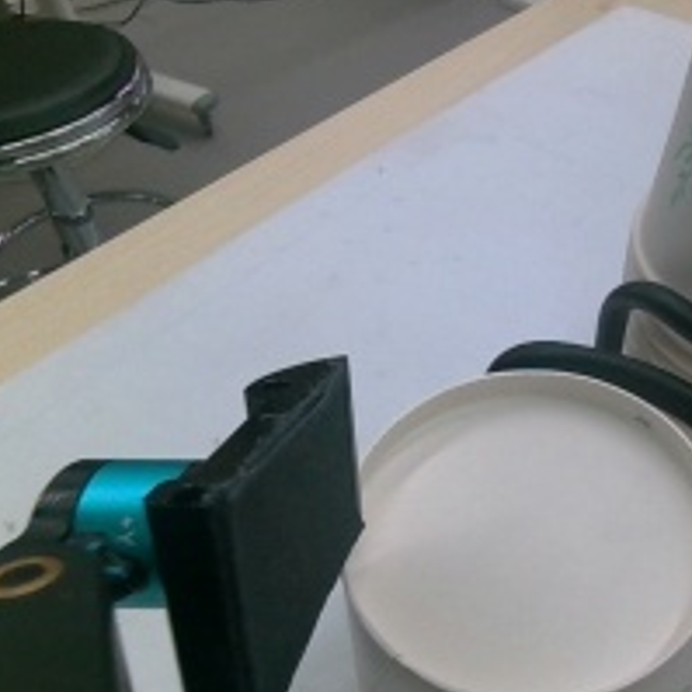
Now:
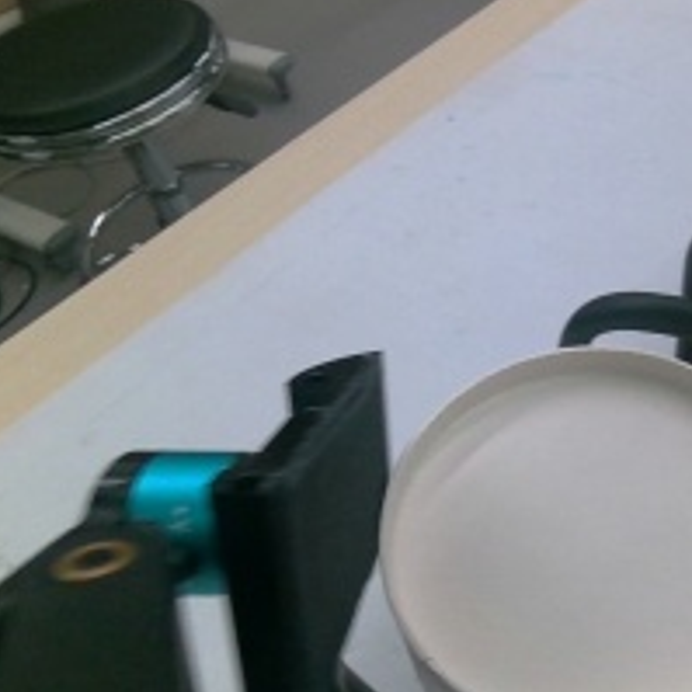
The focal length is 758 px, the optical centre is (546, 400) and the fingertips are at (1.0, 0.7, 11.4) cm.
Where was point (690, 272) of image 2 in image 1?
[603, 327]
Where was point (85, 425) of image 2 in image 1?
out of view
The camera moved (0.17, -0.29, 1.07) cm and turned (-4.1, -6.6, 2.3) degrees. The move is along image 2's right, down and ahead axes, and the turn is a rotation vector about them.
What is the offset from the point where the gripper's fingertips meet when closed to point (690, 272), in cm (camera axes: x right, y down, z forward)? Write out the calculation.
Match in image 1: (603, 327)
Lens distortion: small
Without the rotation = (603, 327) rotated by (4.1, 6.6, -2.3) degrees = (689, 266)
Shift in y = 266 - 272 = -6 px, too small to triangulate
Depth ≈ 15.1 cm
Right of the camera = (x - centre x) × depth / focal length = (690 - 546) × 15.1 / 758 = 2.9 cm
Down from the camera = (y - centre y) × depth / focal length = (272 - 400) × 15.1 / 758 = -2.5 cm
From the fingertips = (right, down, depth) - fingertips = (2.9, -2.5, 15.1) - (1.0, 0.7, 11.4) = (1.9, -3.2, 3.7) cm
Between the fingers? no
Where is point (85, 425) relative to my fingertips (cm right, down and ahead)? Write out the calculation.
Match in image 1: out of view, so can't triangulate
Depth ≈ 28.7 cm
Right of the camera ≈ -17.6 cm
Down from the camera ≈ 1.0 cm
From the fingertips = (right, down, depth) - fingertips = (-17.6, 1.0, 28.7) - (1.0, 0.7, 11.4) = (-18.6, 0.3, 17.3) cm
Between the fingers? no
